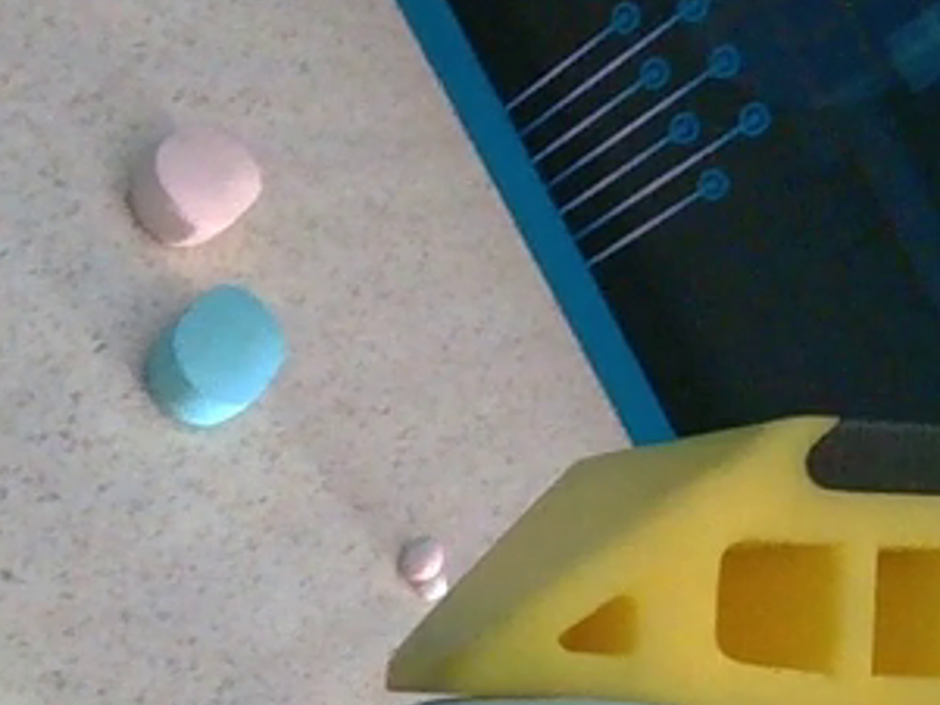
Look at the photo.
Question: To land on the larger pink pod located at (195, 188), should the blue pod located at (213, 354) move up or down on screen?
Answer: Up

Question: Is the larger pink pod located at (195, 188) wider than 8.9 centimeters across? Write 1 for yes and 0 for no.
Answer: 0

